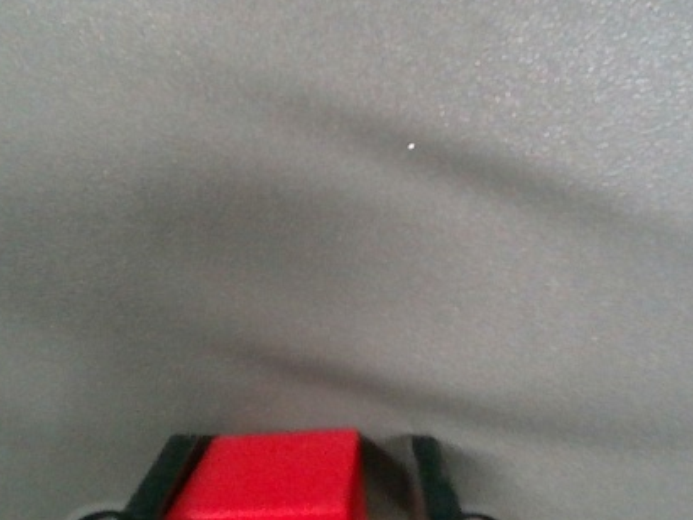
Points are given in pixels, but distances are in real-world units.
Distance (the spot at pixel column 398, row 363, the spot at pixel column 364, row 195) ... 41 millimeters
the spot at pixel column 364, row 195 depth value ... 150 millimeters
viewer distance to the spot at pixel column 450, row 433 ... 158 millimeters
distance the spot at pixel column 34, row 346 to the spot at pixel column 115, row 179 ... 46 millimeters
